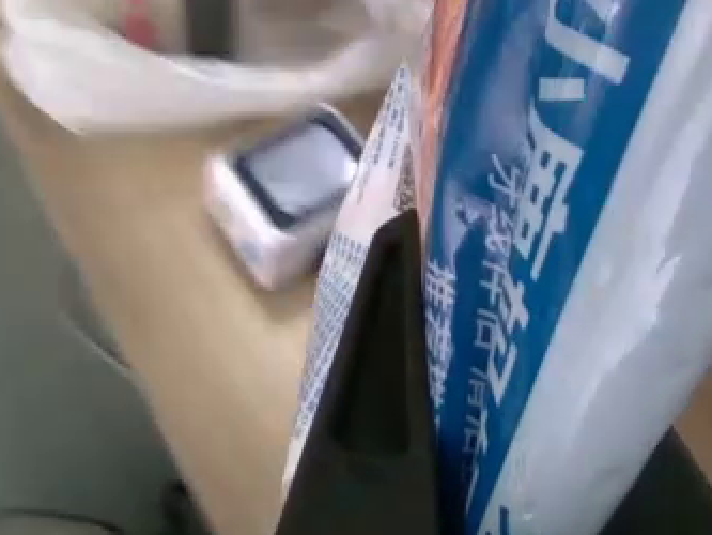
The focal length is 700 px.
depth from camera for the spot at pixel [563, 319]
1. 187 mm
2. 104 mm
3. 58 mm
Answer: 3. 58 mm
Does the spot at pixel [178, 204] or the spot at pixel [48, 474] sit farther from the camera?
1. the spot at pixel [178, 204]
2. the spot at pixel [48, 474]
Answer: 2. the spot at pixel [48, 474]
i need the depth for the spot at pixel [178, 334]
1. 491 mm
2. 290 mm
Answer: 1. 491 mm
What's the as-the-crow-flies distance from the spot at pixel [112, 127] to the spot at pixel [178, 204]?
1. 91 mm
2. 44 mm
3. 187 mm
4. 22 mm
Answer: 1. 91 mm
closest to cam between the spot at pixel [112, 127] and the spot at pixel [533, 433]?
1. the spot at pixel [533, 433]
2. the spot at pixel [112, 127]
Answer: 1. the spot at pixel [533, 433]
Depth estimate for the spot at pixel [552, 384], please.
1. 19 mm
2. 61 mm
3. 41 mm
4. 28 mm
Answer: 2. 61 mm
